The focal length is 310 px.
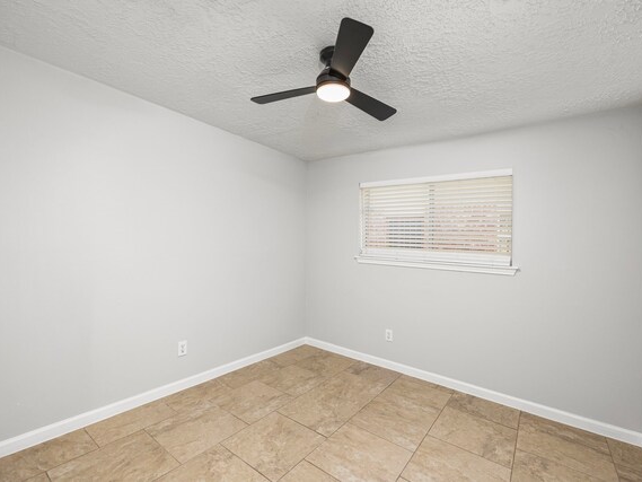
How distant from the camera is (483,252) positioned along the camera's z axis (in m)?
2.75

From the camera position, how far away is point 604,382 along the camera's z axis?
7.19 ft

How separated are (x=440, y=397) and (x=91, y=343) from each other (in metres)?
2.80

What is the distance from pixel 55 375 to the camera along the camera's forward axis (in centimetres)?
209

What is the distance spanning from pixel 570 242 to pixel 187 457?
3.08 m

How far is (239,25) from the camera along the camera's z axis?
152cm

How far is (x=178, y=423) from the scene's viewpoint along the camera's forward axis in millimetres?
2294

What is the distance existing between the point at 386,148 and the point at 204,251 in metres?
2.15

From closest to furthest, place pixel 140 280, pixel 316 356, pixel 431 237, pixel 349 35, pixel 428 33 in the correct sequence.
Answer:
pixel 349 35
pixel 428 33
pixel 140 280
pixel 431 237
pixel 316 356

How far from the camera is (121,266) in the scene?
2.39 metres

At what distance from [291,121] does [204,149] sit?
34.3 inches

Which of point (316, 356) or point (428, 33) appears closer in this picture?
point (428, 33)

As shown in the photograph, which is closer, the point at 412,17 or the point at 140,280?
the point at 412,17

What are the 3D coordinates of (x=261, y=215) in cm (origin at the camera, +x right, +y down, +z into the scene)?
(-66, -29, 346)

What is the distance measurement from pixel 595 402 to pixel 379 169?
270 centimetres

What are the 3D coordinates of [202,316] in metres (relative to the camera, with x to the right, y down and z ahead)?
(-1.11, 0.71, 2.94)

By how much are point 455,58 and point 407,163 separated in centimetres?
155

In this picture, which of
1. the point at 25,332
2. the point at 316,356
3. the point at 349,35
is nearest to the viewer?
the point at 349,35

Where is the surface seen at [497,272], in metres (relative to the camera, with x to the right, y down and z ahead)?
(1.54, 0.28, 2.64)

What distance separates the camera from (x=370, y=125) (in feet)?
8.78

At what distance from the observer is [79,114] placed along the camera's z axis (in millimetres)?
2161

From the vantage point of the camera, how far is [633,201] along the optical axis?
2104 millimetres

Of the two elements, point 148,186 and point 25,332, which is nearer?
point 25,332
